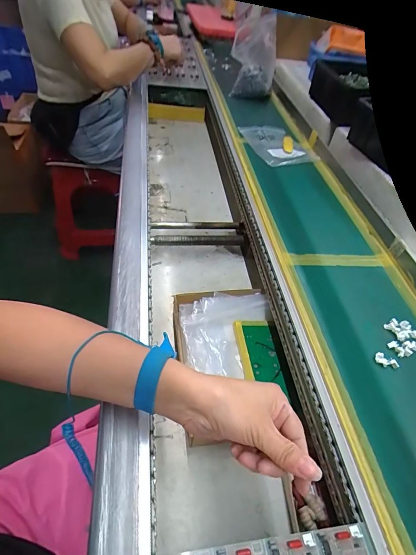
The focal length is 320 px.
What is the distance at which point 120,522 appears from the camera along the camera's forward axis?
0.26 metres

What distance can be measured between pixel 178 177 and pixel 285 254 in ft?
1.36

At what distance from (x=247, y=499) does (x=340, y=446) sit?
5.30 inches

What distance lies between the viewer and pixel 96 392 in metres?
0.29

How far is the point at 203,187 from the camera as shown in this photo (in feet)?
2.53

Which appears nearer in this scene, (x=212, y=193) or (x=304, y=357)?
(x=304, y=357)

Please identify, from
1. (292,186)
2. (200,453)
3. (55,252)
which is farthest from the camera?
(55,252)

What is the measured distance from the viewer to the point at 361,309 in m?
0.44

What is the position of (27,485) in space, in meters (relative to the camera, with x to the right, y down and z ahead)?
(-0.232, 0.267, 0.411)

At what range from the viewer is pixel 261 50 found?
79.6cm

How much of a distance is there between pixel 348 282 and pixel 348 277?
1.2 centimetres

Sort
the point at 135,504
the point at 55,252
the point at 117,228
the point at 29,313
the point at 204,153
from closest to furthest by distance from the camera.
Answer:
the point at 135,504
the point at 29,313
the point at 117,228
the point at 204,153
the point at 55,252

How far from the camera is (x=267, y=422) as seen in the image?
259mm

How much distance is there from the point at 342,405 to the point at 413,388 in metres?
0.10

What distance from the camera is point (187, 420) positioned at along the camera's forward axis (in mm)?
266

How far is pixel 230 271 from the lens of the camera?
0.62 metres

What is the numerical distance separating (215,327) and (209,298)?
4.9 cm

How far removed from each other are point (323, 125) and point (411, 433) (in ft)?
2.14

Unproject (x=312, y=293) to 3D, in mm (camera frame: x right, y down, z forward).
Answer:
(144, 22, 442)

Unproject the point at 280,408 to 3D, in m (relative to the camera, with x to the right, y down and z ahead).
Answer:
(0.062, 0.112, 0.274)

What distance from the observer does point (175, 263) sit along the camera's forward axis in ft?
2.00

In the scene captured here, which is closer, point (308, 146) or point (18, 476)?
point (18, 476)

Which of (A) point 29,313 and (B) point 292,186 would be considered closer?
(A) point 29,313
